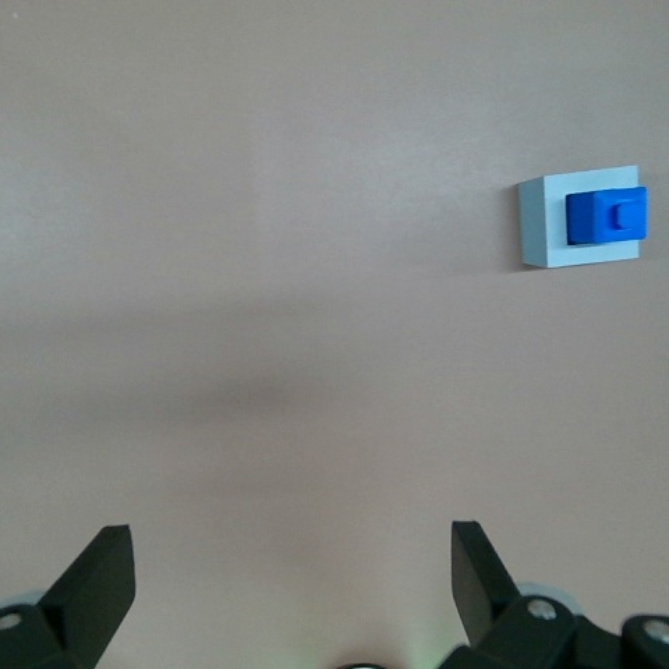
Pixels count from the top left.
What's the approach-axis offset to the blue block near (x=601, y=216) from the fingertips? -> 0.34 m in the pointing direction.
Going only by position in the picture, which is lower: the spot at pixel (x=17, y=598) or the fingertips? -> The spot at pixel (x=17, y=598) is lower in the picture.
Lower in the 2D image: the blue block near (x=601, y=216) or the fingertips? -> In the 2D image, the fingertips appear lower than the blue block near (x=601, y=216).
